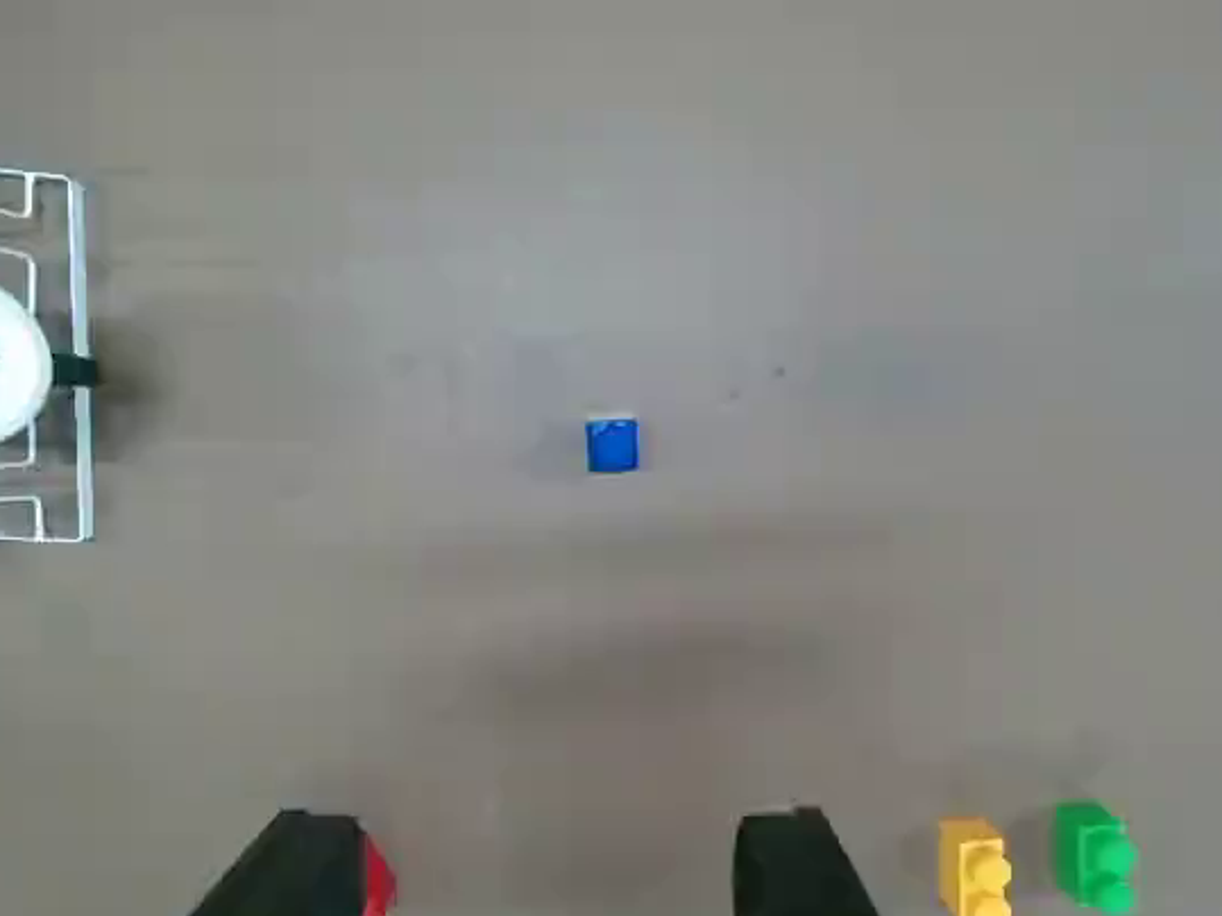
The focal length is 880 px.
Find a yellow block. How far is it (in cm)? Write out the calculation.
Location: (976, 878)
Opposite edges: (937, 875), (1012, 875)
Size in pixels = 1012 - 937 = 75 px
True size ≈ 5.5 cm
Distance = focal length · true size / size in pixels = 880 · 5.5 / 75 = 64.5 cm
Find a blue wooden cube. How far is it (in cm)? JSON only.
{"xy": [613, 445], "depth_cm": 53.2}
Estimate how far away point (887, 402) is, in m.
0.58
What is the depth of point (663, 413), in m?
0.58
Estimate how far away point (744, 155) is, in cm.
55.6
